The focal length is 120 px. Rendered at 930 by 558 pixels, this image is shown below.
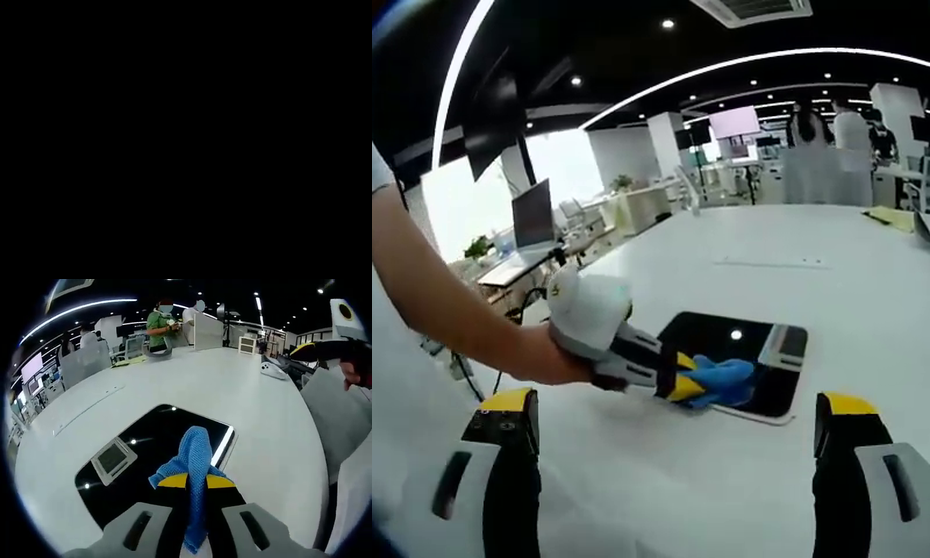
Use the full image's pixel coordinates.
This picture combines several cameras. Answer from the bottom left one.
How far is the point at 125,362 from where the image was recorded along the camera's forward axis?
69.9 cm

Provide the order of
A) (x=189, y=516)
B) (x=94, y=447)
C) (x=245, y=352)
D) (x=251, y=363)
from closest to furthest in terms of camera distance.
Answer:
(x=189, y=516) → (x=94, y=447) → (x=251, y=363) → (x=245, y=352)

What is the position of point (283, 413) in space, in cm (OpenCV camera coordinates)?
(21.4, -1.8, 23.4)

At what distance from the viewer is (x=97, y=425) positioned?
0.664 ft

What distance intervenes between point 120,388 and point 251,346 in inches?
51.45

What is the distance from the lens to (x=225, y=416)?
0.23 meters

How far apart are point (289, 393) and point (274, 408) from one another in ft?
0.57

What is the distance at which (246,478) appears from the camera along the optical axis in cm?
12.8

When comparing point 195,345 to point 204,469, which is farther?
point 195,345

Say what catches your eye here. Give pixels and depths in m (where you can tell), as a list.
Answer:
- blue knit cleaning cloth [195,459]: 0.114 m
- dark rectangular mirror [145,459]
- broad white table [244,395]: 0.291 m

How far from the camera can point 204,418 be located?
0.21 meters

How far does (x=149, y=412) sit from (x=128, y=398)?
10.9cm

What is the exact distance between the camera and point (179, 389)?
314mm

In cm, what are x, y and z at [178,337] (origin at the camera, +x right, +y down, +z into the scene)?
(-18.0, -104.9, 127.5)

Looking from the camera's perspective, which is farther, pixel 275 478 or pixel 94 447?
pixel 94 447

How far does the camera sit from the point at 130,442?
16.7 centimetres

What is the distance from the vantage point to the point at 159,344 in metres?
1.24

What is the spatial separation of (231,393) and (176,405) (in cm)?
14.9
